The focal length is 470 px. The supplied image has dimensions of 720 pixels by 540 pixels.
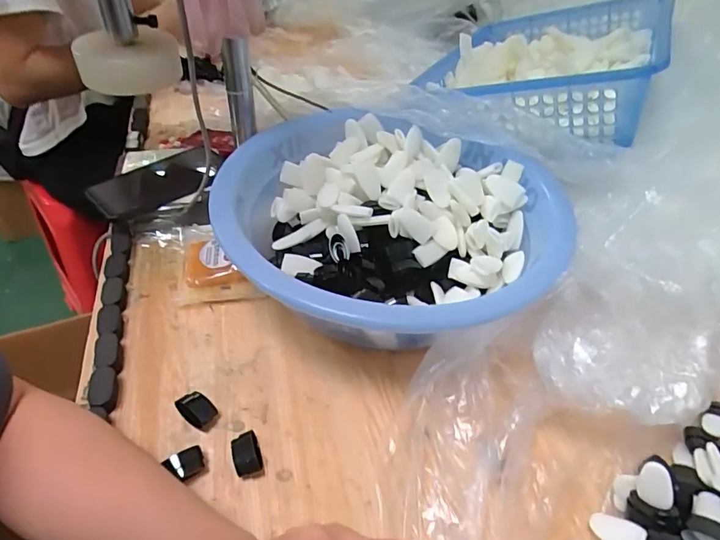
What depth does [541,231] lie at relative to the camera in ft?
1.553

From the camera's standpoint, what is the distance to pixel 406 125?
584mm

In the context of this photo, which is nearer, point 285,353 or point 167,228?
point 285,353

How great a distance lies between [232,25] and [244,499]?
0.406 meters

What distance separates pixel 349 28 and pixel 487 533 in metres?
1.109

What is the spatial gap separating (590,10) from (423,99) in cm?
51.0

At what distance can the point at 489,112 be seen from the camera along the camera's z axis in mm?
569

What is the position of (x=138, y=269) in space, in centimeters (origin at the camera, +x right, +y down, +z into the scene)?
(-24.5, 0.0, 52.2)

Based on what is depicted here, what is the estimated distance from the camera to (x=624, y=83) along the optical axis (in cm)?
48.9

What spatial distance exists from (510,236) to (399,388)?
207 millimetres

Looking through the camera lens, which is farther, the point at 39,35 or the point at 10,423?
the point at 39,35

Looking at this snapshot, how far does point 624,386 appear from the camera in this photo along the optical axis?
1.161 ft

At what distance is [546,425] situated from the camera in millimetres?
418

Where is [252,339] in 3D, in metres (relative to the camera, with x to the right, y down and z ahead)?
(-0.108, 0.070, 0.475)

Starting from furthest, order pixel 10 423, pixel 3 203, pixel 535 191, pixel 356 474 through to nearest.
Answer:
pixel 3 203
pixel 535 191
pixel 356 474
pixel 10 423

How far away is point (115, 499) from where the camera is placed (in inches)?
10.89

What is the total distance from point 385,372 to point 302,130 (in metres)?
0.290

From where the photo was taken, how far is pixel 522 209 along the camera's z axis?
50.9 centimetres

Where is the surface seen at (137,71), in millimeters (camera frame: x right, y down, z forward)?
(-223, -199, 474)

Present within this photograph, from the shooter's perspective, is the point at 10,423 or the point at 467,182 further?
the point at 467,182

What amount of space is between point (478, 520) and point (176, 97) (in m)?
0.815

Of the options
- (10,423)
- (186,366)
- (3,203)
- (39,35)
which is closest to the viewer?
(10,423)

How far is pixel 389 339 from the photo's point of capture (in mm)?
419
